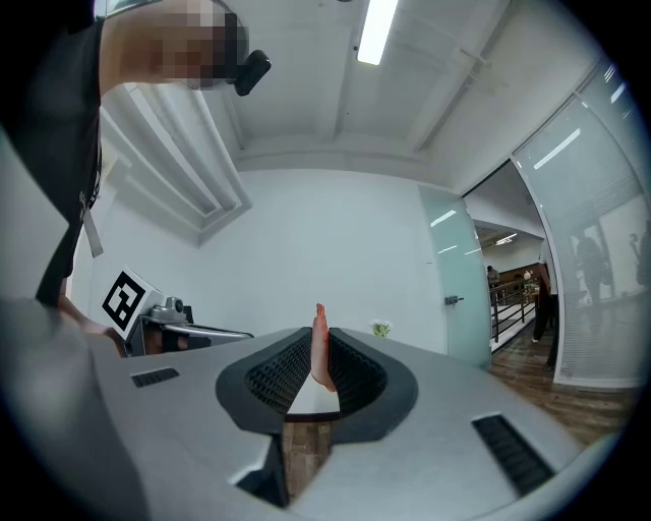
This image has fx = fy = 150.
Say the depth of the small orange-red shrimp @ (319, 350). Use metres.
0.10

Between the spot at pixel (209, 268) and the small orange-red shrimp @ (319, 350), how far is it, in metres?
1.54

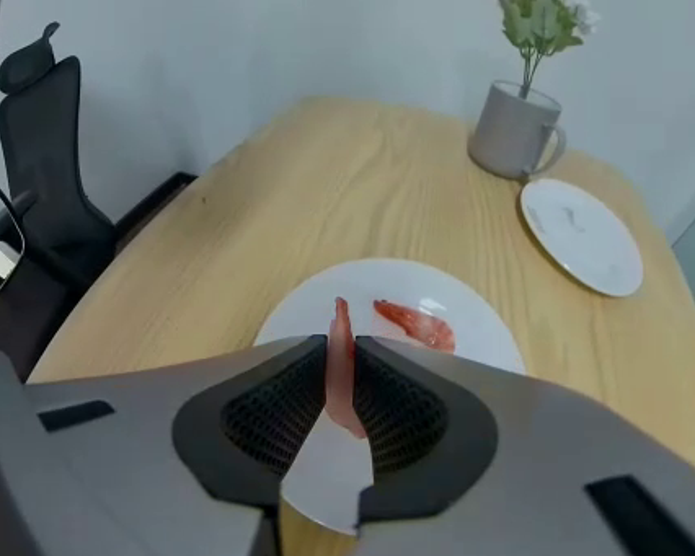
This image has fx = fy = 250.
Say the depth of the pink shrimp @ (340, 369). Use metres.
0.11

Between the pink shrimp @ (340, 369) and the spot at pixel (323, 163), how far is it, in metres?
0.22

